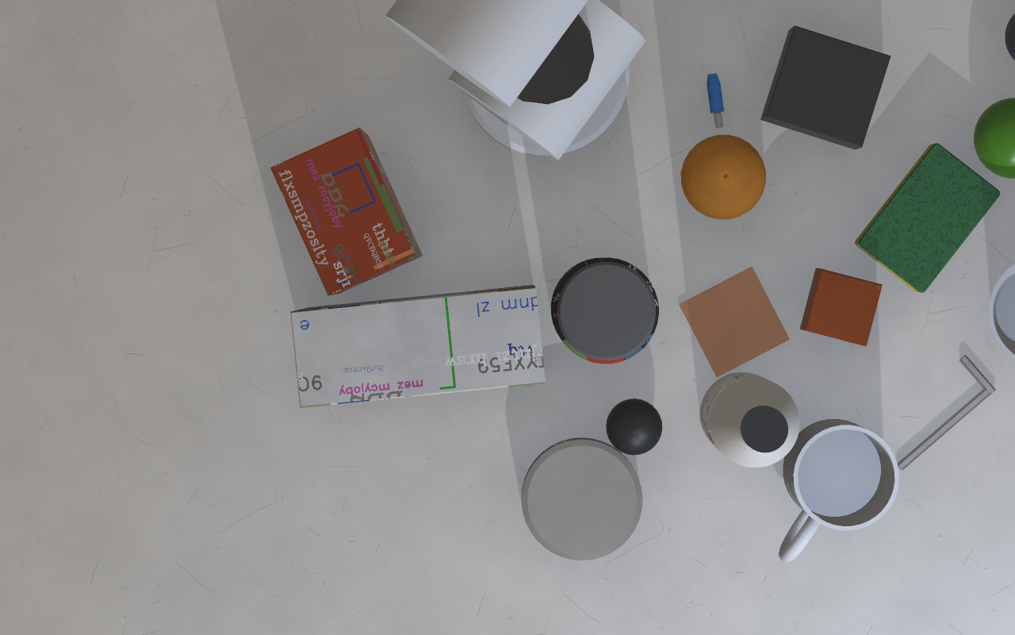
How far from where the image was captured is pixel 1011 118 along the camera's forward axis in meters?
2.508

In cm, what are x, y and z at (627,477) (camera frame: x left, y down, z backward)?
(-8.4, 11.2, -253.1)

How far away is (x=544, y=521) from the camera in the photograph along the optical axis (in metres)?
2.531

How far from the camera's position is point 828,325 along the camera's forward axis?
8.265 feet

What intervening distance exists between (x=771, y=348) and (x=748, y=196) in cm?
11.8

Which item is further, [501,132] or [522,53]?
[501,132]

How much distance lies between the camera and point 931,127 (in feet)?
8.404

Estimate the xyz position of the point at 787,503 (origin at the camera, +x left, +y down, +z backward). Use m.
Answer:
(-0.199, 0.132, -2.566)

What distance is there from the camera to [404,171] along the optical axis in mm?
2562

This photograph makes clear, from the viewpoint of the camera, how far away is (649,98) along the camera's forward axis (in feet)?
8.403

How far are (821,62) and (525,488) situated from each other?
0.362 metres

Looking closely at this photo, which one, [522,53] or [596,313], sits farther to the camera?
[596,313]

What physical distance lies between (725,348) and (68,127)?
492 millimetres

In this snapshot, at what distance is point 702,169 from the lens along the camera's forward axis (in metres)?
2.511

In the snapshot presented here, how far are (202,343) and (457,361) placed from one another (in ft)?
0.923

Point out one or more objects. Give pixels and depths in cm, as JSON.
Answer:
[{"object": "cube", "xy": [840, 306], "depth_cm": 251.9}, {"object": "ball", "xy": [633, 426], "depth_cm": 252.5}]

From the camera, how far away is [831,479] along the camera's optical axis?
256.2 centimetres
